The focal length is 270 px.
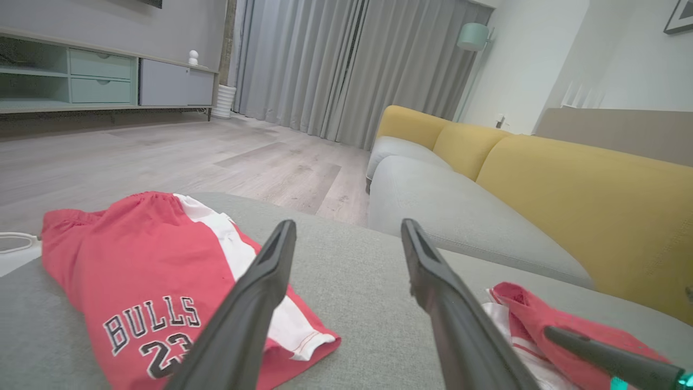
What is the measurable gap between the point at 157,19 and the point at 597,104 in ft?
10.881

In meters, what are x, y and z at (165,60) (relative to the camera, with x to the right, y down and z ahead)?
(-1.340, -1.086, 1.898)

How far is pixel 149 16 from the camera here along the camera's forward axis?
2.022 meters

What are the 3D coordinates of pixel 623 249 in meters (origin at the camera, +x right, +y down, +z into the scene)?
(0.733, 0.112, 0.666)

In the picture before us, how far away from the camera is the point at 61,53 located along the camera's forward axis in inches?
49.81

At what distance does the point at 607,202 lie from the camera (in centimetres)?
75.0

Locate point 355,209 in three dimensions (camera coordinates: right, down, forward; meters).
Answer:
(0.052, 0.014, 1.559)

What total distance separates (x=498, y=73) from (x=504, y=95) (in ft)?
1.322

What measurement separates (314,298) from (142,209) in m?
0.218

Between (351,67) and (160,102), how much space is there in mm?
2304

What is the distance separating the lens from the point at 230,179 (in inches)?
57.84

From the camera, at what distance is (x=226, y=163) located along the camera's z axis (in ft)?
5.579

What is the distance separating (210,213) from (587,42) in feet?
7.461

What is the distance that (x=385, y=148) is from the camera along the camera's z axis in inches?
76.86

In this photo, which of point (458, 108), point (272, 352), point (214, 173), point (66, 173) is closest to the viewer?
point (272, 352)

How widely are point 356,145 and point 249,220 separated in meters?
3.467

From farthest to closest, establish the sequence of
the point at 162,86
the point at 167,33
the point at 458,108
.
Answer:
1. the point at 458,108
2. the point at 167,33
3. the point at 162,86

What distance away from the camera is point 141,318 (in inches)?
7.11

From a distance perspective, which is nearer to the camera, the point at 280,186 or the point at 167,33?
the point at 280,186

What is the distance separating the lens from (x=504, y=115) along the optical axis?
85.88 inches

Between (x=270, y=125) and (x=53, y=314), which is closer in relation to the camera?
(x=53, y=314)

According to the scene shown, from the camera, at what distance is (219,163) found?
64.92 inches
